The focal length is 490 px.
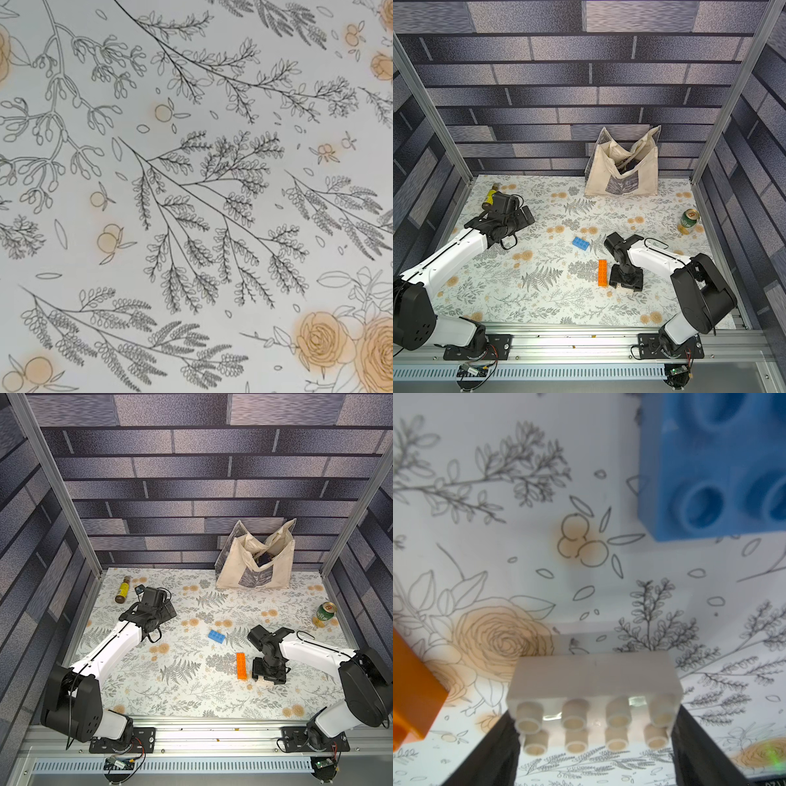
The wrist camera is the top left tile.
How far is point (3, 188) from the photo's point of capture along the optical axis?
0.230 metres

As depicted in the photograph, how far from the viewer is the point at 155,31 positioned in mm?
265

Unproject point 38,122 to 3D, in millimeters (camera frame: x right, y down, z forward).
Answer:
(-75, -34, 240)

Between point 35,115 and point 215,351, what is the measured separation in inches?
5.45

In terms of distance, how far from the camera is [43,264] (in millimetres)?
229

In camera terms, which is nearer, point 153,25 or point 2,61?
point 2,61

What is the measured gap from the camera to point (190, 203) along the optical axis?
25.3cm

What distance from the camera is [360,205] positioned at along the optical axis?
0.279m

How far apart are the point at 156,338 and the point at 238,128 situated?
0.363 ft

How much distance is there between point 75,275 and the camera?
23.1 cm

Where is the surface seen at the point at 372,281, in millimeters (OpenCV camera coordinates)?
(98, 44, 272)

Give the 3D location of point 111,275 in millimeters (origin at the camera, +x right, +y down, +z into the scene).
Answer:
(-40, 35, 236)

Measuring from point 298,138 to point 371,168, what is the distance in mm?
48

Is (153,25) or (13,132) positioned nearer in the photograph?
(13,132)

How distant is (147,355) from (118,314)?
0.075 feet

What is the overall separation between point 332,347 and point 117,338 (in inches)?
4.40

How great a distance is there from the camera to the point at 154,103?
25.7cm

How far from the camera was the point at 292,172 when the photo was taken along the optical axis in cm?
27.1

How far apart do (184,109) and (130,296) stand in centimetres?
9.4

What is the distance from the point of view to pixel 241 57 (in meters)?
0.276
